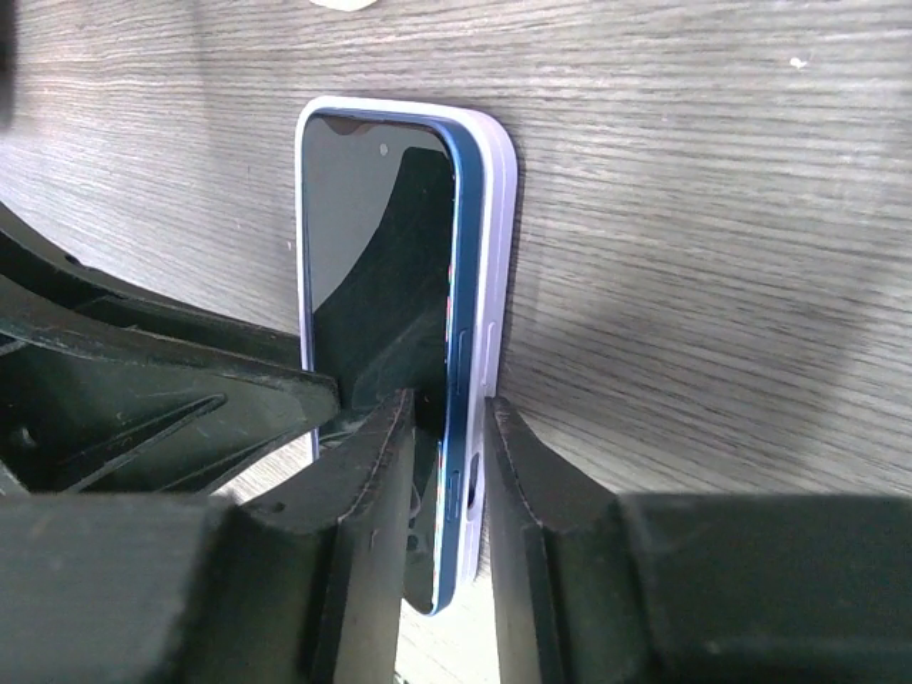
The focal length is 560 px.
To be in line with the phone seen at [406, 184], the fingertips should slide 1.0 cm to the left.
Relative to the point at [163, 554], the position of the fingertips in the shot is higher.
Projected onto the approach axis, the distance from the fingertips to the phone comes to 3.1 cm.
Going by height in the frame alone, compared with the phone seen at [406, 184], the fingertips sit lower.
